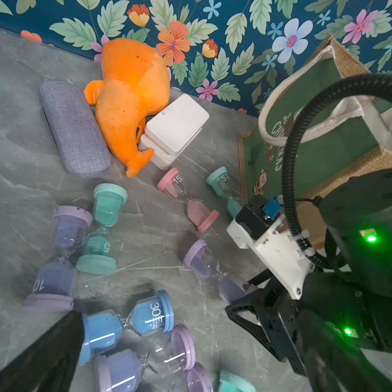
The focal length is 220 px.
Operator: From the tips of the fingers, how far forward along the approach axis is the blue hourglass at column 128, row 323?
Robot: 10 centimetres
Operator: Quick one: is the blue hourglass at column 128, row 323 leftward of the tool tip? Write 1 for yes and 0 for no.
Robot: 1
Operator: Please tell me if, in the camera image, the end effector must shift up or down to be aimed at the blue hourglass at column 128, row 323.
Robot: Down
